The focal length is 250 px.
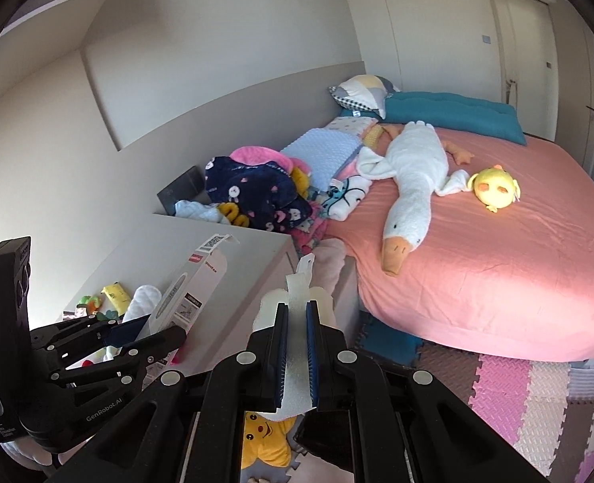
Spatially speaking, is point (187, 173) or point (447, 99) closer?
point (187, 173)

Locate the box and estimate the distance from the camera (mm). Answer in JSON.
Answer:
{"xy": [190, 288], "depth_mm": 171}

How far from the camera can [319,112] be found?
1413 millimetres

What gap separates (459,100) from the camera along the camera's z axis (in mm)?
1264

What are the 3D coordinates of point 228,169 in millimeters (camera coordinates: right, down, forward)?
(-206, -217, 694)

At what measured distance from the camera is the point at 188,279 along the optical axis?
0.567 ft

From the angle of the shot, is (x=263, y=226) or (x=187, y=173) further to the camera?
(x=187, y=173)

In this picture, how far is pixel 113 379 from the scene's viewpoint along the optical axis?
9.2 centimetres

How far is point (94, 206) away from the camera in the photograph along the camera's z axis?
18.75 inches

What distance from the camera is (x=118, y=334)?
143 millimetres

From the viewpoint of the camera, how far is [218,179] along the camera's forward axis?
70.2 cm

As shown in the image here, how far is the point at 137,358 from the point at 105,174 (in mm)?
610

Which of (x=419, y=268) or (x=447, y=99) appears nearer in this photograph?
(x=419, y=268)

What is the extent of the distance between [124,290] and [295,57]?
1.38 meters

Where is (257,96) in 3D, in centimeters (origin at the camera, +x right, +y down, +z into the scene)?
(-17.3, -63.5, 92.5)

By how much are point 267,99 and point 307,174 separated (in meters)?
0.52

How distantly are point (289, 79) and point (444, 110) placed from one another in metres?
1.06

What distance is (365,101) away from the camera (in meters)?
1.44
